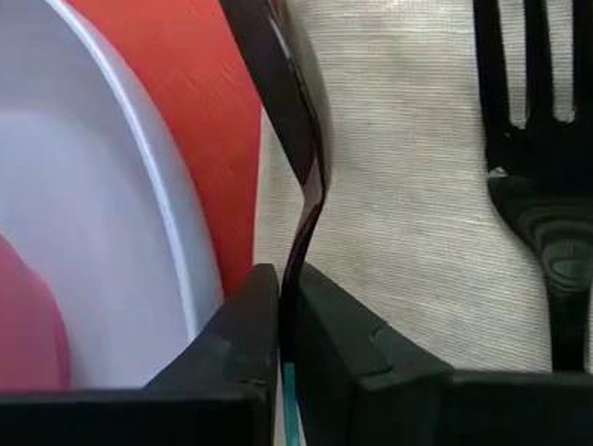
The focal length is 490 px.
> you're the gripper. is the dark fork located at x=569, y=174 less than 3.1cm from your fingertips? (yes/no)
no
> does the beige napkin located at x=405, y=151 fall within 10cm of gripper tips
(yes/no)
yes
